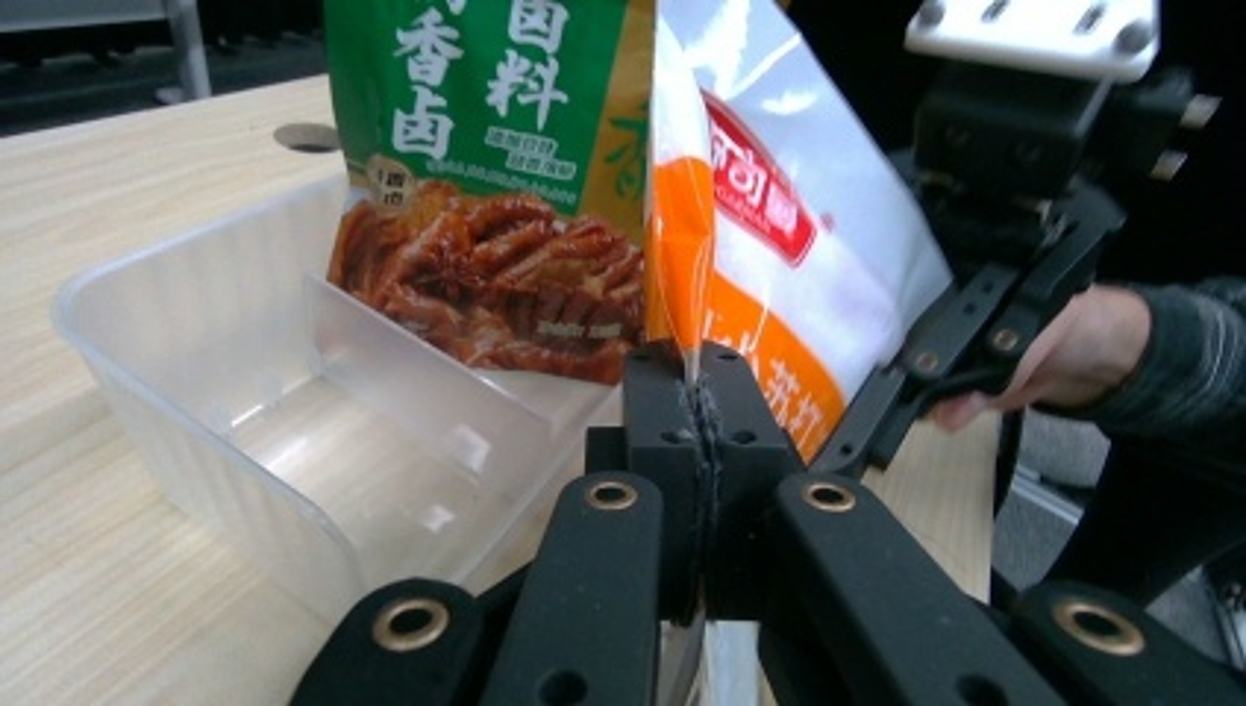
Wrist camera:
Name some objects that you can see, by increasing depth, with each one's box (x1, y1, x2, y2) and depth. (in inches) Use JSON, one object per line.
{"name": "green food packet", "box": [326, 0, 655, 385], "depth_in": 9.9}
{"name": "clear plastic container", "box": [53, 179, 617, 621], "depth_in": 10.9}

